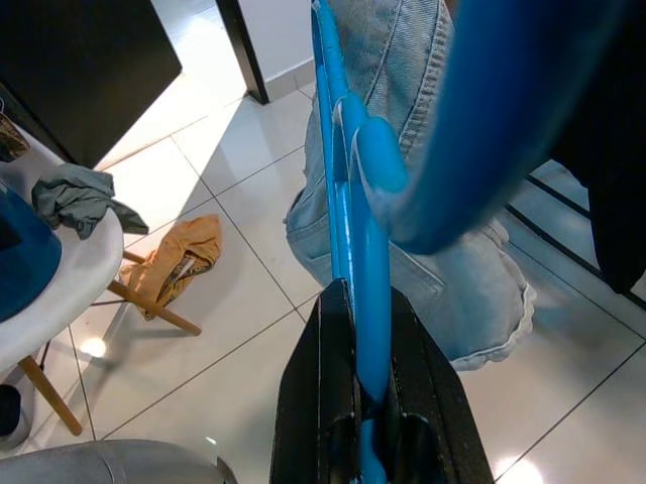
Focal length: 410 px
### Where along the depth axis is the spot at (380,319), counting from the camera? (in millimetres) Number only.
70

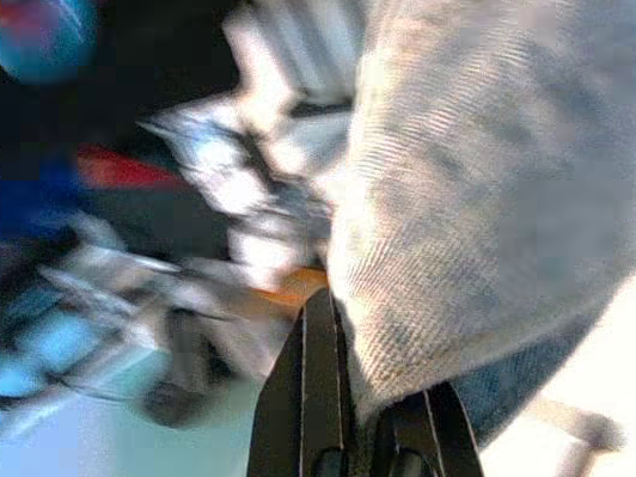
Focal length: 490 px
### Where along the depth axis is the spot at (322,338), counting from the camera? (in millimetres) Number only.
78

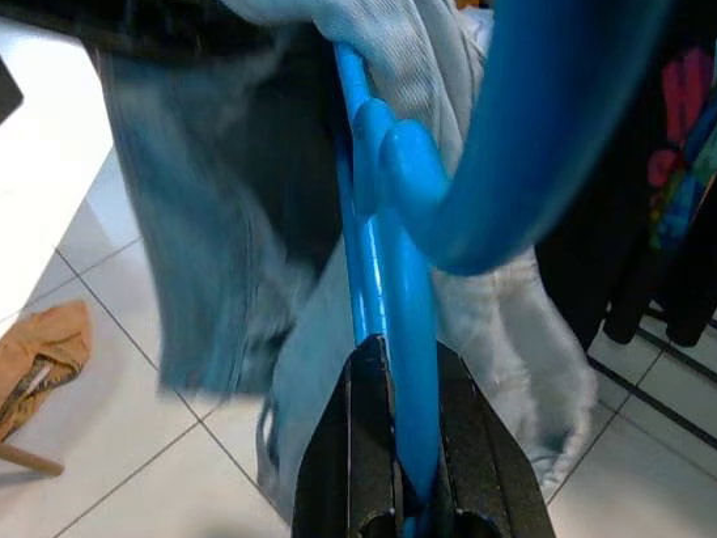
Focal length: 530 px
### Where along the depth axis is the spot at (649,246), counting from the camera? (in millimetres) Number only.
657

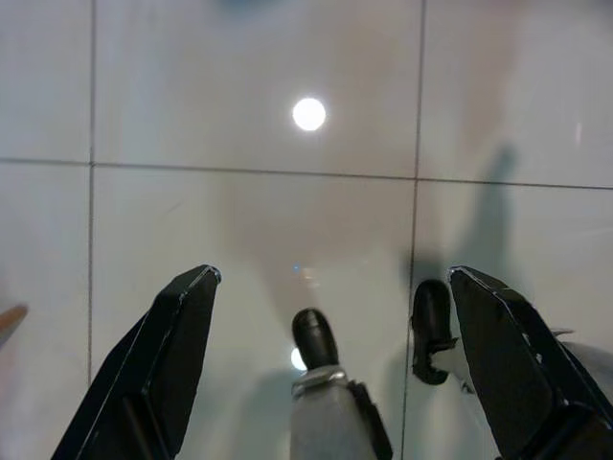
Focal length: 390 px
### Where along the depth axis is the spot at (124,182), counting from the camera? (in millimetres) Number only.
643

